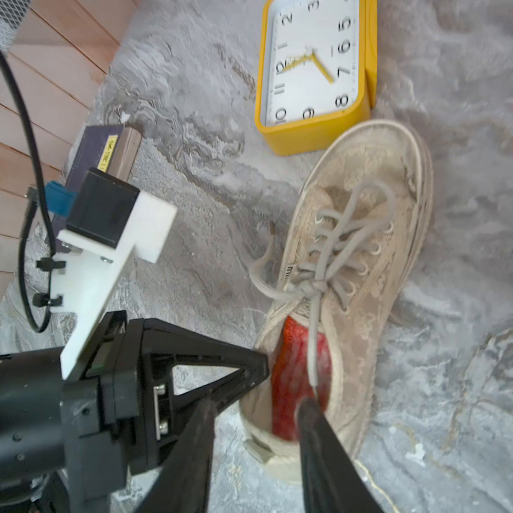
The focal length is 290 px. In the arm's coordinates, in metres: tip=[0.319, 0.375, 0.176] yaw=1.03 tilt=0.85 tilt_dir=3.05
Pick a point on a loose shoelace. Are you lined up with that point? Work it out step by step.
Loose shoelace: pixel (313, 338)
Spot straight below the gripper: (325, 384)
Gap right in the image ≈ -0.002 m
Gap up in the image ≈ 0.025 m
Image right, in the arm's axes = (cos(yaw), sin(yaw)) = (cos(1.03), sin(1.03)) = (0.515, 0.857)
Image up, in the arm's axes = (-sin(yaw), cos(yaw)) = (-0.857, 0.515)
Move = gap right × image right + gap up × image up = -0.002 × (0.515, 0.857) + 0.025 × (-0.857, 0.515) = (-0.022, 0.011) m
New position = tip + move = (0.319, 0.375) + (-0.022, 0.011) = (0.297, 0.386) m
Length of the move = √((-0.022)² + 0.011²) = 0.025 m
Lined up (within 0.02 m)? 0.025 ≥ 0.02, so no
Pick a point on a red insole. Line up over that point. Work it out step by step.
Red insole: pixel (287, 369)
Spot straight below the gripper: (325, 384)
Gap right in the image ≈ -0.023 m
Gap up in the image ≈ 0.007 m
Image right, in the arm's axes = (cos(yaw), sin(yaw)) = (cos(1.03), sin(1.03)) = (0.515, 0.857)
Image up, in the arm's axes = (-sin(yaw), cos(yaw)) = (-0.857, 0.515)
Move = gap right × image right + gap up × image up = -0.023 × (0.515, 0.857) + 0.007 × (-0.857, 0.515) = (-0.018, -0.016) m
New position = tip + move = (0.319, 0.375) + (-0.018, -0.016) = (0.301, 0.359) m
Length of the move = √((-0.018)² + (-0.016)²) = 0.024 m
Lined up before moving (within 0.02 m)? 0.024 ≥ 0.02, so no
